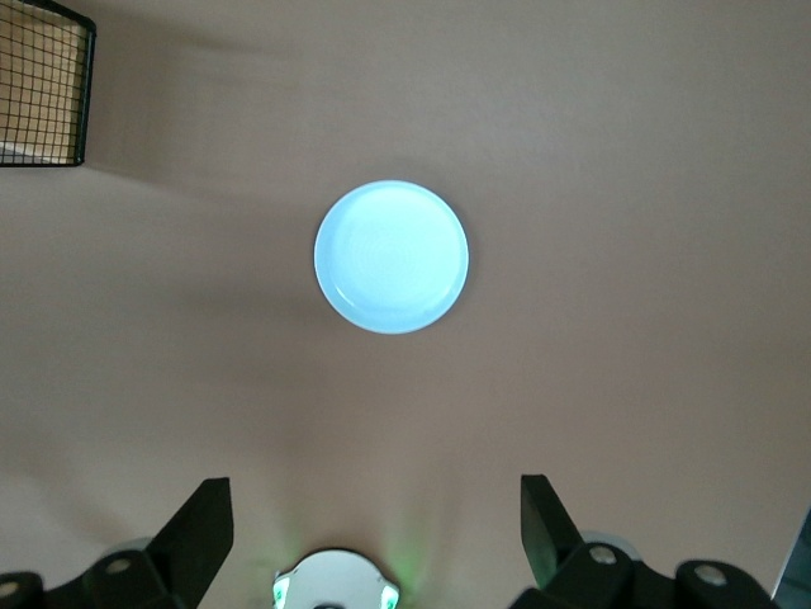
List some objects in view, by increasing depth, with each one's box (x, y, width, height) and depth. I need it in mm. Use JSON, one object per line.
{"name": "black wire basket", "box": [0, 0, 96, 166], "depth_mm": 500}
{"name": "light blue plate", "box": [314, 180, 155, 154], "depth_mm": 601}

